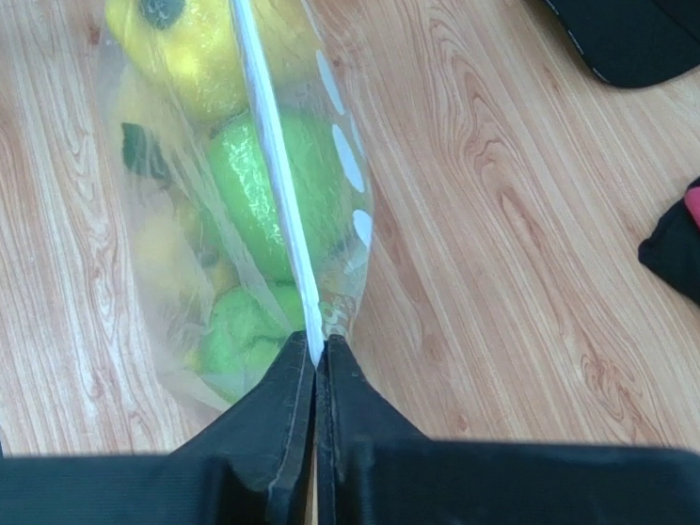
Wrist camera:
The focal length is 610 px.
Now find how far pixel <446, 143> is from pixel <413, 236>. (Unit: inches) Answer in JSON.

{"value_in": 3.2}

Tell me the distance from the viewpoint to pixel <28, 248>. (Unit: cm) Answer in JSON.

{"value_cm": 37.0}

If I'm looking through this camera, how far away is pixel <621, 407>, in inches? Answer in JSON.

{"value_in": 15.7}

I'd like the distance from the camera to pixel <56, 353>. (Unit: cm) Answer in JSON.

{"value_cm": 35.0}

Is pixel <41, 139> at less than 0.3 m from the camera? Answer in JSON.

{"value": false}

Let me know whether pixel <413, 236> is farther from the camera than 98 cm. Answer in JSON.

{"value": false}

